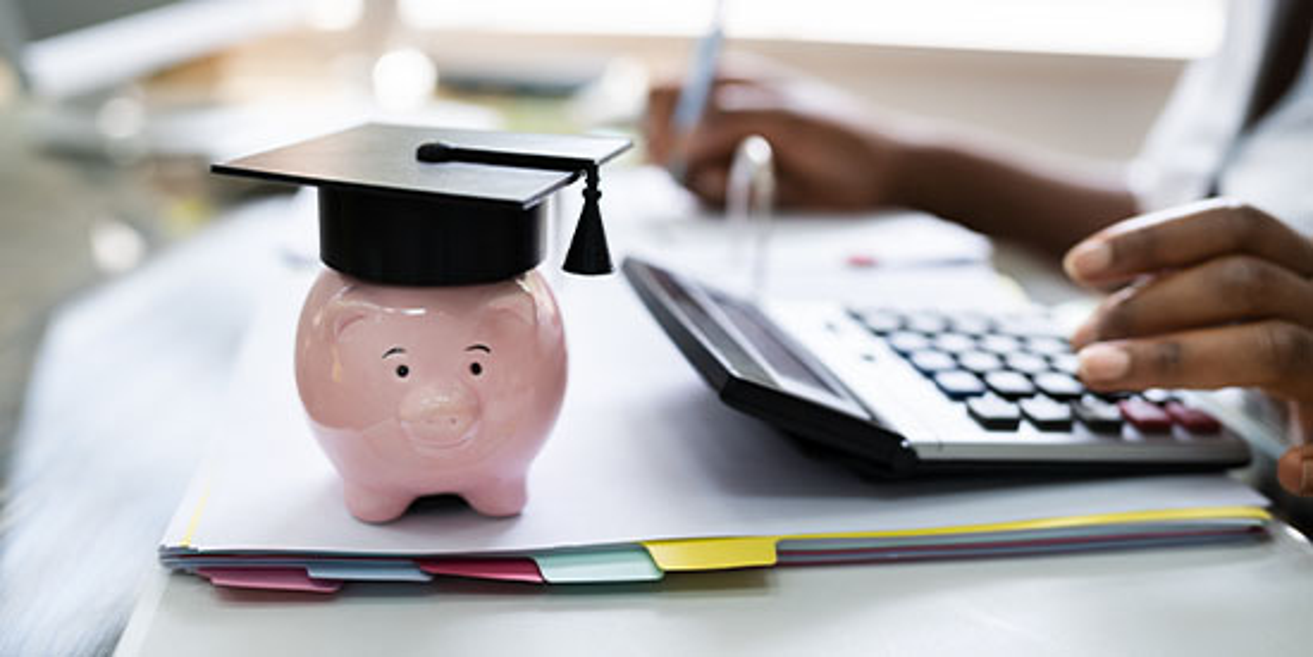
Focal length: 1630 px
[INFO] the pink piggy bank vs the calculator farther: the calculator
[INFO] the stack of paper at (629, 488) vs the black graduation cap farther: the stack of paper
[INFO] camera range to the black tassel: 427 millimeters
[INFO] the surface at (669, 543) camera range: 437 millimeters
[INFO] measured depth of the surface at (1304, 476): 465 millimeters
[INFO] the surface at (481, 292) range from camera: 418 millimeters
